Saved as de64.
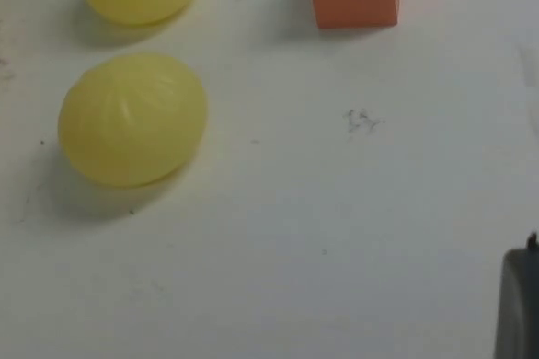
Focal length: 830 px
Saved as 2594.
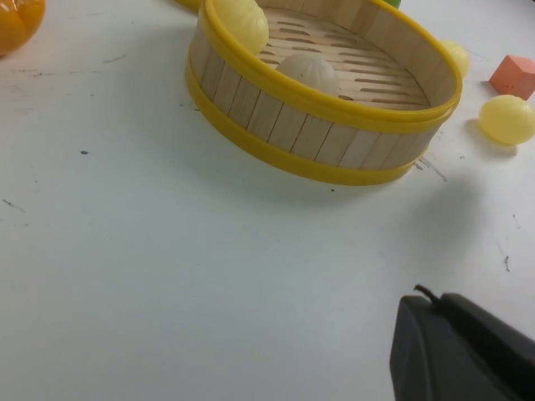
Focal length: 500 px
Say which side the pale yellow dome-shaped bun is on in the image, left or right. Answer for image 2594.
right
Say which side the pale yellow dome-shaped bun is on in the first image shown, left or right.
left
